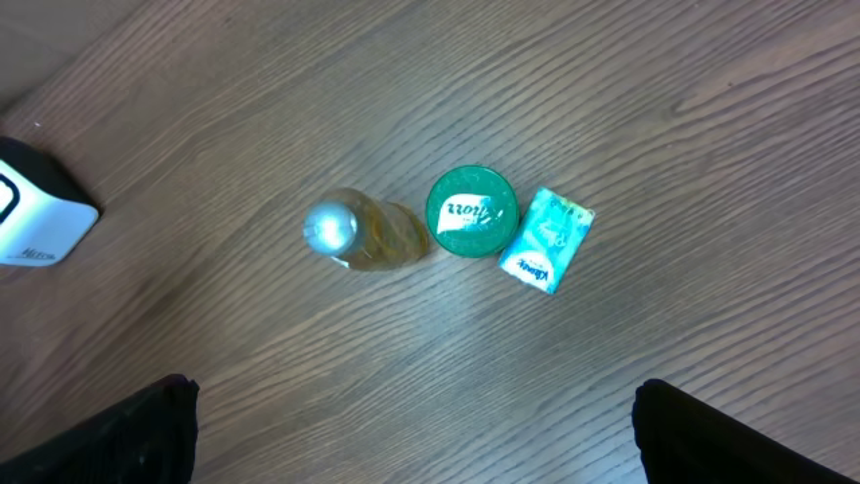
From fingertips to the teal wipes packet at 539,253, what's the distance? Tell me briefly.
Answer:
27.3 cm from the fingertips.
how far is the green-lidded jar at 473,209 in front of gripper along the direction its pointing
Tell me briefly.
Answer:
The green-lidded jar at 473,209 is 20.9 cm ahead.
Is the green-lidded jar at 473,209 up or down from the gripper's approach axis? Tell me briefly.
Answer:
The gripper should go down.
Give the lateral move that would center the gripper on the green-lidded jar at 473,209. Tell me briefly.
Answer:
Looks like 3.1 cm to the right.
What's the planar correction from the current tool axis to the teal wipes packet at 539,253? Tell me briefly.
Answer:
Move 9.0 cm to the right and 8.4 cm down.
